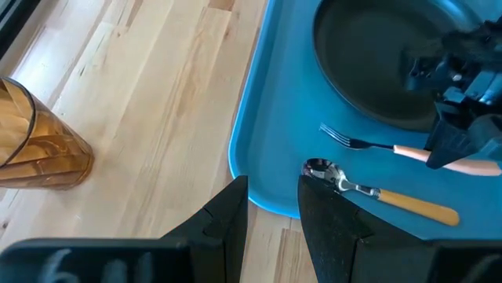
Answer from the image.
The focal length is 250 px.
is it lined up with the spoon seen at 319,169 within 5 cm or not
Answer: no
L/R offset to the tray seen at 290,101 from the tips?
Answer: right by 4 cm
Please report the distance between the fingertips and the fork seen at 471,167.
Answer: approx. 29 cm
How much farther forward along the gripper's pointing direction is the spoon seen at 319,169 than the fingertips?
Answer: approx. 17 cm
depth of the tray seen at 290,101
Answer: approx. 34 cm
